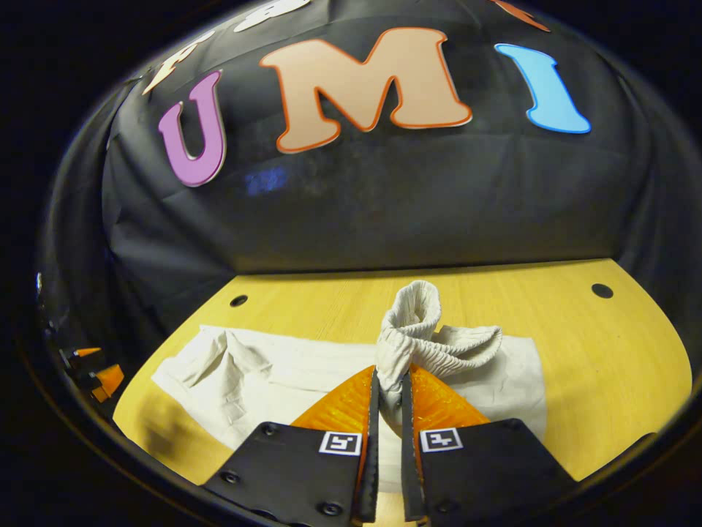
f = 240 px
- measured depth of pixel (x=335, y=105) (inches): 14.3
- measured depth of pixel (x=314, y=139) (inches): 16.5
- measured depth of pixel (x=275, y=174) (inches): 19.1
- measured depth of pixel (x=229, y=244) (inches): 25.9
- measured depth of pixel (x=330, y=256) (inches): 23.8
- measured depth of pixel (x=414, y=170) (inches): 16.3
